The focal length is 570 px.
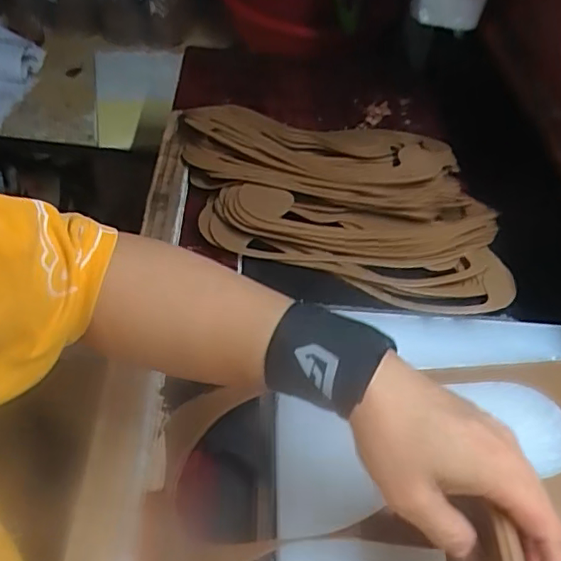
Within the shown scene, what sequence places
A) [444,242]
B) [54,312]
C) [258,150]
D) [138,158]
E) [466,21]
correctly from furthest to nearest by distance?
[138,158] → [466,21] → [258,150] → [444,242] → [54,312]

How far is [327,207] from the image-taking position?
0.60 metres

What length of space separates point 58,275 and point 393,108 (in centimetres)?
60.0

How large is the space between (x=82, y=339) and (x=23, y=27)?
1.23 meters

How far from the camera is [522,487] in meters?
0.25

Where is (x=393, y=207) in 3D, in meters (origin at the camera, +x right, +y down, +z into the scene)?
(0.120, -0.077, 0.605)

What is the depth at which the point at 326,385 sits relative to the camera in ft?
0.91

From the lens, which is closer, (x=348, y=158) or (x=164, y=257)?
(x=164, y=257)

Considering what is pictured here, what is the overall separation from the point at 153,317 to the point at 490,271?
1.236 feet

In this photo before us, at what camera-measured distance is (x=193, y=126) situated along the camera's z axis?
653 millimetres

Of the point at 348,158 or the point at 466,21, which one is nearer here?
the point at 348,158

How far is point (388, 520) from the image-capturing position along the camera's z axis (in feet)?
1.18

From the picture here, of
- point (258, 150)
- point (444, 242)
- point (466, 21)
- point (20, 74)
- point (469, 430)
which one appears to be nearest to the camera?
point (469, 430)

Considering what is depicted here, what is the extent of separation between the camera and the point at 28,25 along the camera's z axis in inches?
50.33

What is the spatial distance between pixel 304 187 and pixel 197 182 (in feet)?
0.40

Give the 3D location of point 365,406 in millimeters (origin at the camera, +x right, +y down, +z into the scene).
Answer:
(40, 60, 270)

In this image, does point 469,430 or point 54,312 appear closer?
point 469,430

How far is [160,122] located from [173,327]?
0.75 metres

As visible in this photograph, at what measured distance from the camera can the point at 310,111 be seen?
0.79 m

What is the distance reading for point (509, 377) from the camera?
1.502ft

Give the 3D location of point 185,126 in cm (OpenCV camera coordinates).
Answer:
(-11.1, -18.0, 66.4)

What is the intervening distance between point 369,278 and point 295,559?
0.29 m

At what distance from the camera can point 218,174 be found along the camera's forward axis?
2.012ft
